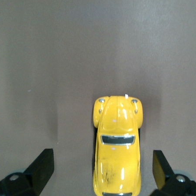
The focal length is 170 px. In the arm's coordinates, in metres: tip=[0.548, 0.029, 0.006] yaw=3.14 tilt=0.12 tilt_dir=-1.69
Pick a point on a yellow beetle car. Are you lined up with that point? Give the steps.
Yellow beetle car: pixel (117, 150)
Spot straight below the gripper: (104, 153)
Gap right in the picture ~ 0.012 m
Gap up in the picture ~ 0.012 m
Picture right, in the arm's axes = (cos(yaw), sin(yaw)) = (cos(3.14), sin(3.14)) = (-1.000, 0.002)
Picture up, in the arm's axes = (-sin(yaw), cos(yaw)) = (-0.002, -1.000)
Move = gap right * picture right + gap up * picture up = 0.012 * (-1.000, 0.002) + 0.012 * (-0.002, -1.000) = (-0.012, -0.012) m
Target = tip + move = (0.548, 0.029) + (-0.012, -0.012) = (0.536, 0.017) m
Distance to move = sqrt((-0.012)**2 + (-0.012)**2) = 0.017 m
Lined up (within 0.02 m)? 0.017 < 0.02, so yes
